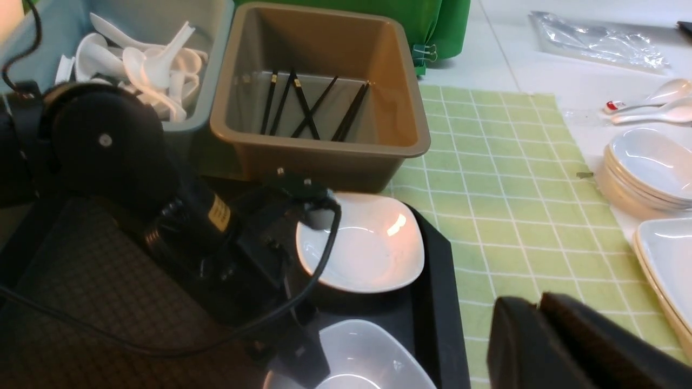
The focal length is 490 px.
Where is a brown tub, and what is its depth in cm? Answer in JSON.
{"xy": [324, 157], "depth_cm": 49.4}
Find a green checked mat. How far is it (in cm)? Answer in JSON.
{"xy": [503, 179], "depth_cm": 63.9}
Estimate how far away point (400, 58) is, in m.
0.641
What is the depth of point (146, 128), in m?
0.256
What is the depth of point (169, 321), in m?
0.434
